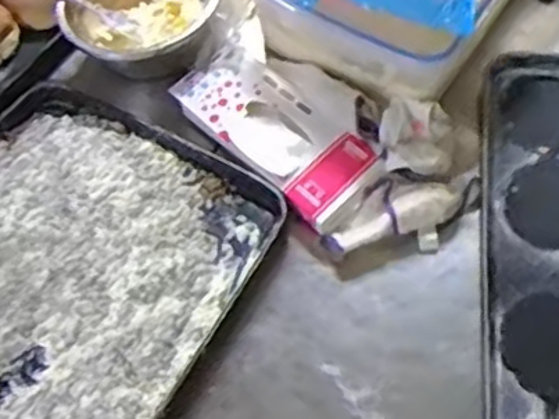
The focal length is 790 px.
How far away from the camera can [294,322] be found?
88.3 centimetres

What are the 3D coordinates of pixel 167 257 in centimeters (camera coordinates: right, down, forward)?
(-12.0, 4.9, 88.5)

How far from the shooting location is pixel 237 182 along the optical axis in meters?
0.943

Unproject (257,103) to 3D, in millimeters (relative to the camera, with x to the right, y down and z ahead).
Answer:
(-26, -131, 960)

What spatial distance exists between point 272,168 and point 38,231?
0.878 ft

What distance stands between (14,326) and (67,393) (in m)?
0.103

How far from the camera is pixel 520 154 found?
93.0 centimetres

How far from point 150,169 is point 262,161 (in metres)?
0.135

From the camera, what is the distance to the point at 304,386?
84.1 centimetres

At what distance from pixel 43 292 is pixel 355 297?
0.337m

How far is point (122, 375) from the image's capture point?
83.0cm

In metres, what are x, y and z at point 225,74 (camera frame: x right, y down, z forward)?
(-0.065, -0.168, 0.969)

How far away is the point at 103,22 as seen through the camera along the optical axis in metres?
1.018

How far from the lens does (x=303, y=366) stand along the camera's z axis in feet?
2.795

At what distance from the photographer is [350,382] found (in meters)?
0.838

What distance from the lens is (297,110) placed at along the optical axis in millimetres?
952
